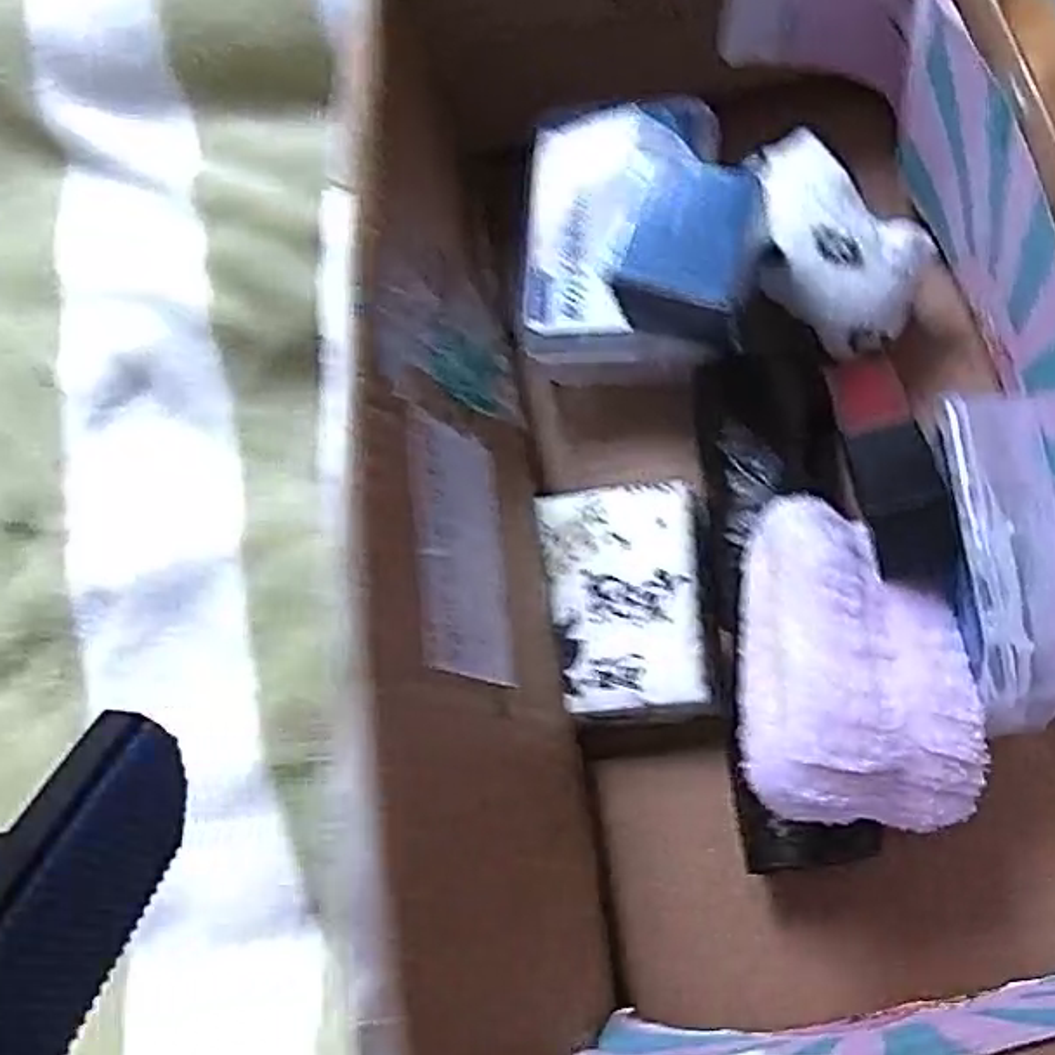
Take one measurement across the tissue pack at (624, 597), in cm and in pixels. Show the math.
True size ≈ 6.3 cm
Edges: (614, 487), (636, 714)
Size in the image = sqrt((636 - 614)^2 + (714 - 487)^2) = 228 px
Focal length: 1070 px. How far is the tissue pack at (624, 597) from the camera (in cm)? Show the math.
Distance = focal length * true size / size in the image = 1070 * 6.3 / 228 = 29.6 cm
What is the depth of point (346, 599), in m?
0.216
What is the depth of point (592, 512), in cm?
29.8
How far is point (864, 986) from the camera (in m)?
0.246
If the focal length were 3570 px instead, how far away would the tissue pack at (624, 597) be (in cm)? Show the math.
Distance = focal length * true size / size in the image = 3570 * 6.3 / 228 = 98.6 cm
